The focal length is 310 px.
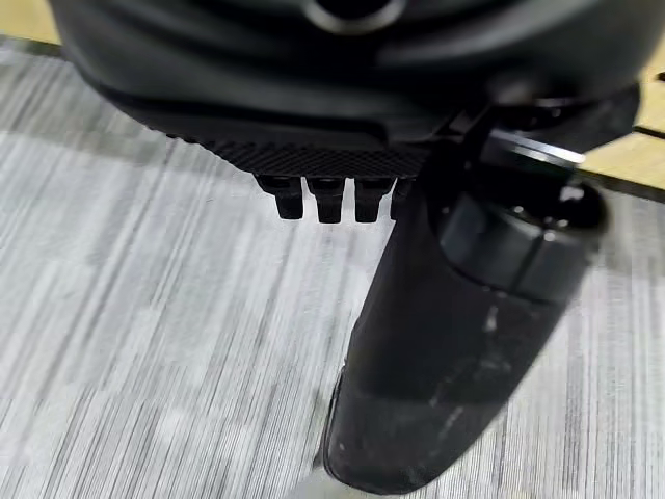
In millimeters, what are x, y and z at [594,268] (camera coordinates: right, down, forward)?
(516, 14, 665)

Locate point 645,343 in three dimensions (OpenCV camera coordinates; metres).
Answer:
(0.590, 0.162, 0.625)

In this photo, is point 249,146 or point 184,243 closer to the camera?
point 249,146

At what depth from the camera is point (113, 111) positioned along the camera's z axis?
68.9cm

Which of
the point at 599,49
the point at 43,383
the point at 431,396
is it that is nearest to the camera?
the point at 599,49

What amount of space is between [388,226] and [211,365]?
0.424 metres

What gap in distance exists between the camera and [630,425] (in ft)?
1.898

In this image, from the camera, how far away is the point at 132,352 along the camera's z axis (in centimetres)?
55.0

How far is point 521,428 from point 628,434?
0.674 feet

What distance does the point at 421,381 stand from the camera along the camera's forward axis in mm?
65

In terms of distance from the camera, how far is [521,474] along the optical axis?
1.783 feet

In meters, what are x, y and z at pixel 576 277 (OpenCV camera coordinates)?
(0.036, 0.002, 0.050)

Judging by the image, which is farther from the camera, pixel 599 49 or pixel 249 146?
pixel 249 146

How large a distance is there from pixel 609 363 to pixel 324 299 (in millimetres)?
562

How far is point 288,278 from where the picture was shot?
60.8 cm

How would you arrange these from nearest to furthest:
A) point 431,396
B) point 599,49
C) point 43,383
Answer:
point 599,49, point 431,396, point 43,383

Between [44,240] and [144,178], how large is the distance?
0.700 ft

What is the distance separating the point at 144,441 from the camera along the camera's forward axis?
1.690ft

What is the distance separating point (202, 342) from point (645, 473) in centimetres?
83.1

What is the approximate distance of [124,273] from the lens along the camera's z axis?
587mm

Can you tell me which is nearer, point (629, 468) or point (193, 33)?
point (193, 33)

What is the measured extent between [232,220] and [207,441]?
1.295 ft

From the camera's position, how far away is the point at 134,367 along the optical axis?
0.545 m
